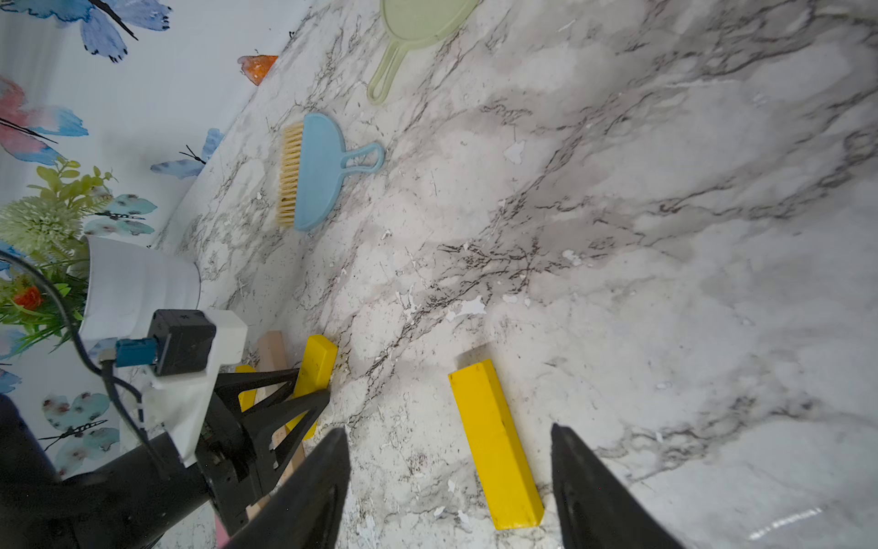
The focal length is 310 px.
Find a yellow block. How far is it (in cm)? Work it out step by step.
Position in the image: (495, 444)
Edges: (472, 456), (519, 440)
Size in pixels = √((519 − 472)² + (456 − 440)²) = 50 px
Physical size ≈ 3.2 cm
Depth = focal length × physical size ÷ size in pixels = 310 × 3.2 ÷ 50 = 19.8 cm
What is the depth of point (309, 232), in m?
0.337
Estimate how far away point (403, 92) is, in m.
0.280
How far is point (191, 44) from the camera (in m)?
0.391
